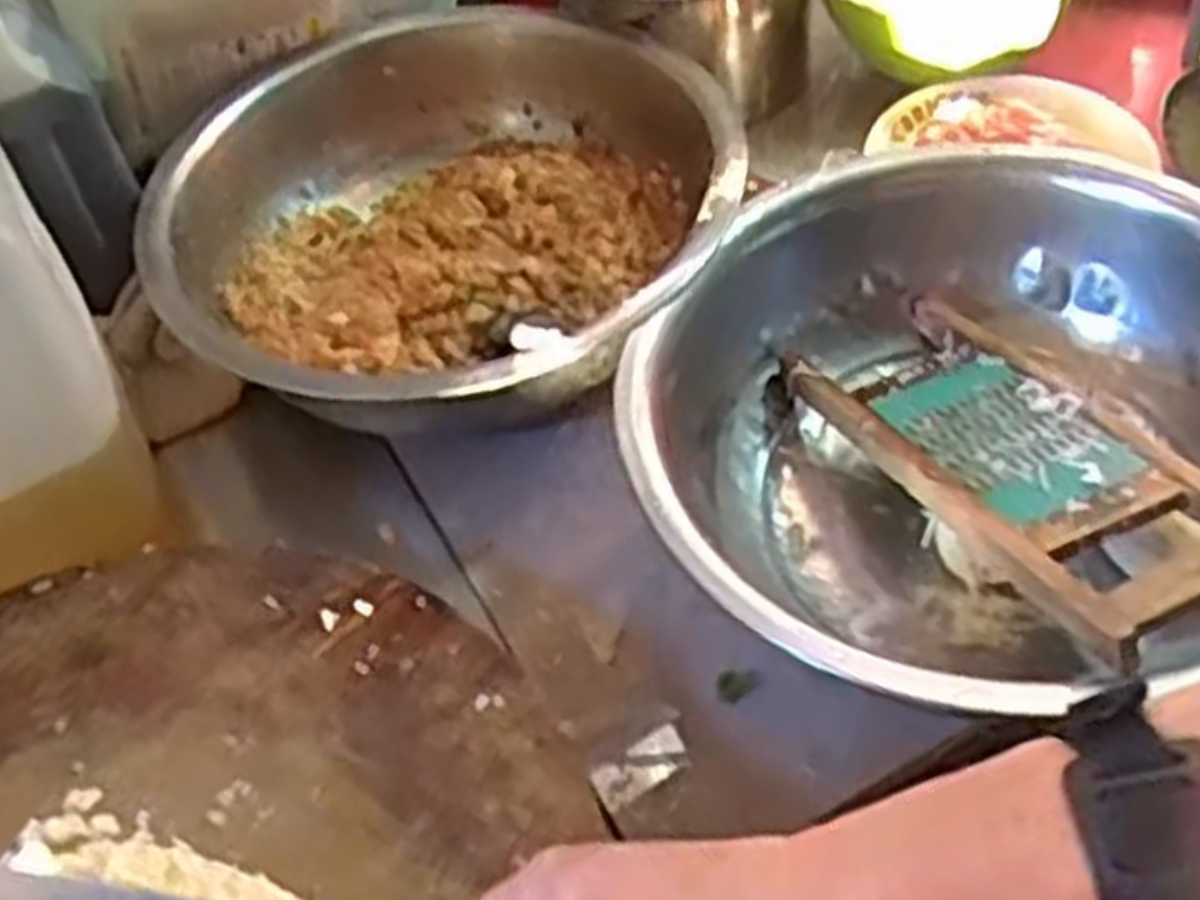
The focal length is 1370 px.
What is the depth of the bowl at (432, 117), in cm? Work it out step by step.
Edge pixels: (137, 212), (738, 212)
True size ≈ 36.0 cm
Apparent size = 738 - 137 = 601 px
Distance = focal length * true size / apparent size = 1370 * 36.0 / 601 = 82.1 cm
